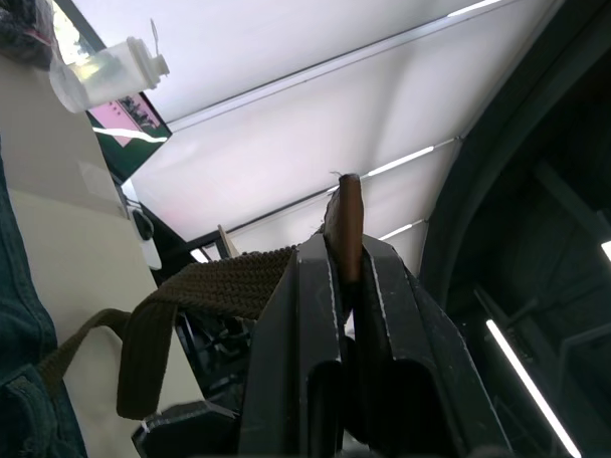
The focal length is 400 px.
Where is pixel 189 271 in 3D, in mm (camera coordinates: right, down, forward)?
(-47, 17, 160)

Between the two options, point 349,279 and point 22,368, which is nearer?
point 349,279

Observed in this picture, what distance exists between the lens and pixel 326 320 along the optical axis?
0.065 metres

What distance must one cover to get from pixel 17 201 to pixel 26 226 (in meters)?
0.024

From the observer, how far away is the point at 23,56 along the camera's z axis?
44.8 centimetres

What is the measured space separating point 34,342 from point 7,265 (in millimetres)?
62

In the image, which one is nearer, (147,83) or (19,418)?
(19,418)

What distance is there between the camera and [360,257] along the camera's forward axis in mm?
83

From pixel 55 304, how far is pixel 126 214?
12.28 inches

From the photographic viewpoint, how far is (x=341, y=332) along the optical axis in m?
0.064

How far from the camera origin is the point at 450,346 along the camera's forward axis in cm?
6.4

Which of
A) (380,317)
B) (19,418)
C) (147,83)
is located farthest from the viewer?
(147,83)

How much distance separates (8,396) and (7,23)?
36.8 centimetres

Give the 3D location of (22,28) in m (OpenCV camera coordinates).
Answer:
(-0.296, -0.210, 0.407)

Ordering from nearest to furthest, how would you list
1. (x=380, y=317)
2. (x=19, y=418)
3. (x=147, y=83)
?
(x=380, y=317), (x=19, y=418), (x=147, y=83)

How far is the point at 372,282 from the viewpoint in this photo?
0.246 feet

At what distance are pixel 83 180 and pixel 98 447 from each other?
338mm

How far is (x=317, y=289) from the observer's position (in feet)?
0.235

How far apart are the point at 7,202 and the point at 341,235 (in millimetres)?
330

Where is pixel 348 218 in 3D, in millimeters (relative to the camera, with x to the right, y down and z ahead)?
(9, -2, 85)

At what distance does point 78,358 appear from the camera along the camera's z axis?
12.70 inches

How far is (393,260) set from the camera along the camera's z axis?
8.1cm

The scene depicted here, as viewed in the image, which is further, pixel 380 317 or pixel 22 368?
pixel 22 368
